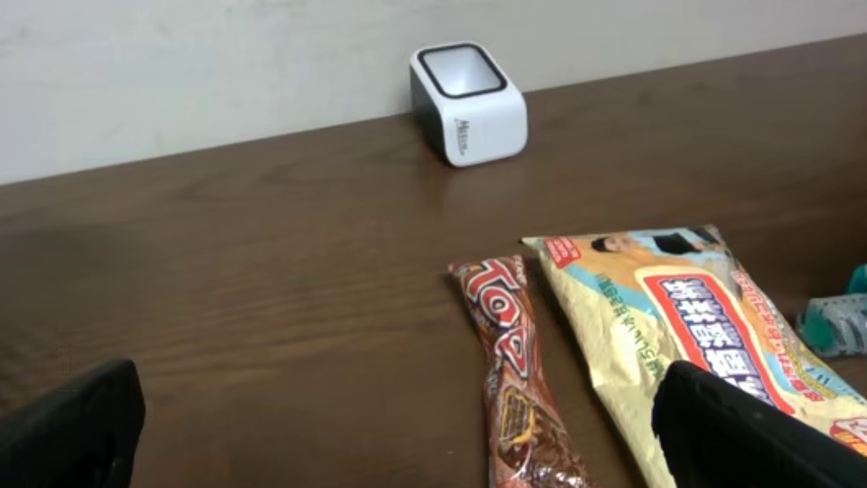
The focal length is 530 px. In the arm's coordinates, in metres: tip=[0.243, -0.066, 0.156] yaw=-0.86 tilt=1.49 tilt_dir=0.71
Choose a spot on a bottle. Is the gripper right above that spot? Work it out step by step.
Bottle: at (858, 323)
Spot straight below the gripper: below the image
Offset right in the image ≈ 0.246 m
Offset up in the image ≈ 0.148 m
Image right, in the arm's axes = (cos(yaw), sin(yaw)) = (cos(-0.86), sin(-0.86)) = (0.652, -0.758)
Image up, in the arm's axes = (-sin(yaw), cos(yaw)) = (0.758, 0.652)
Move = offset right · image right + offset up · image up = 0.246 · (0.652, -0.758) + 0.148 · (0.758, 0.652) = (0.273, -0.090) m
New position = tip + move = (0.243, -0.066) + (0.273, -0.090) = (0.516, -0.156) m
Length of the move = √(0.273² + (-0.090)²) = 0.287 m
Lined up (within 0.02 m)? 0.287 ≥ 0.02, so no
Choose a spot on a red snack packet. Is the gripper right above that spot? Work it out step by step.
Red snack packet: at (539, 465)
Spot straight below the gripper: below the image
Offset right in the image ≈ 0.057 m
Offset up in the image ≈ 0.077 m
Image right, in the arm's axes = (cos(yaw), sin(yaw)) = (cos(-0.86), sin(-0.86)) = (0.652, -0.758)
Image up, in the arm's axes = (-sin(yaw), cos(yaw)) = (0.758, 0.652)
Move = offset right · image right + offset up · image up = 0.057 · (0.652, -0.758) + 0.077 · (0.758, 0.652) = (0.096, 0.007) m
New position = tip + move = (0.243, -0.066) + (0.096, 0.007) = (0.339, -0.059) m
Length of the move = √(0.096² + 0.007²) = 0.096 m
Lined up (within 0.02 m)? 0.096 ≥ 0.02, so no
